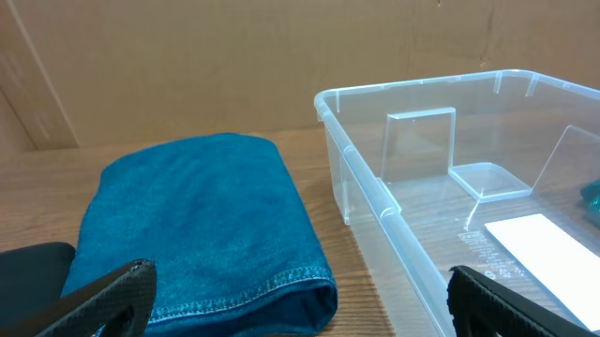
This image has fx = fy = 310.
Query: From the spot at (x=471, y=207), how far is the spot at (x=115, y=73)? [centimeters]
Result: Just about 61.8 cm.
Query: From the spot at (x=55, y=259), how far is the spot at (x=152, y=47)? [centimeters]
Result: Just about 39.1 cm.
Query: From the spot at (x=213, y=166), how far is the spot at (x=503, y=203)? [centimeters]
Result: Just about 35.9 cm.
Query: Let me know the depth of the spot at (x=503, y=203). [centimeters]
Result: Somewhere near 36.4 cm.
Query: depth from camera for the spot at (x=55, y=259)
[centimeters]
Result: Around 29.1 cm.
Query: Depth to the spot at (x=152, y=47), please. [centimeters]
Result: I'd estimate 53.5 cm.
